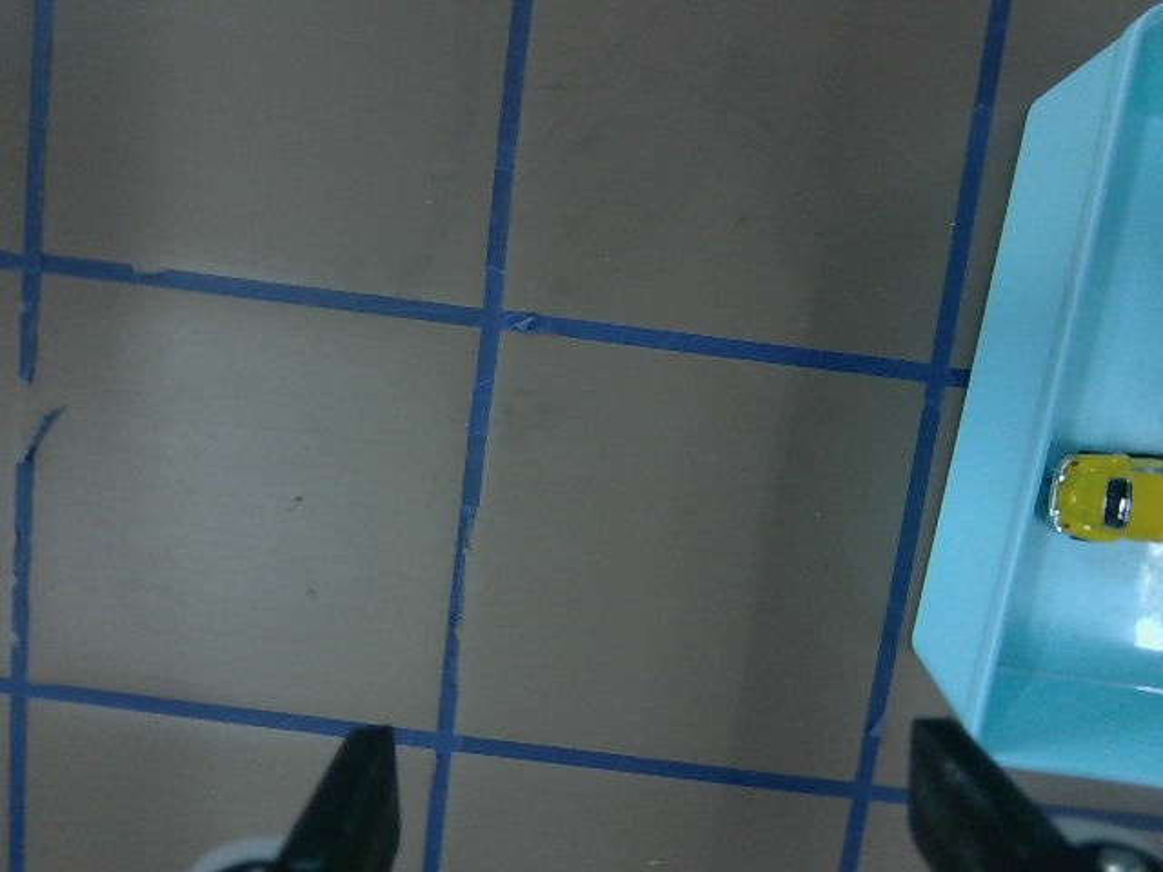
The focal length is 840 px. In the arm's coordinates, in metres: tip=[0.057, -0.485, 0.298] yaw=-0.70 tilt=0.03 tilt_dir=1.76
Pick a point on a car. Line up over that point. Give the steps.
Car: at (1103, 495)
Spot straight below the gripper: (623, 502)
Gap right in the picture ~ 0.241 m
Gap up in the picture ~ 0.006 m
Picture right, in the arm's axes = (cos(yaw), sin(yaw)) = (cos(-0.70), sin(-0.70)) = (0.765, -0.644)
Picture up, in the arm's axes = (-sin(yaw), cos(yaw)) = (0.644, 0.765)
Move = gap right * picture right + gap up * picture up = 0.241 * (0.765, -0.644) + 0.006 * (0.644, 0.765) = (0.188, -0.151) m
New position = tip + move = (0.057, -0.485) + (0.188, -0.151) = (0.245, -0.636) m
Length of the move = sqrt(0.188**2 + (-0.151)**2) = 0.241 m
Already lined up (within 0.02 m)? 0.241 >= 0.02, so no
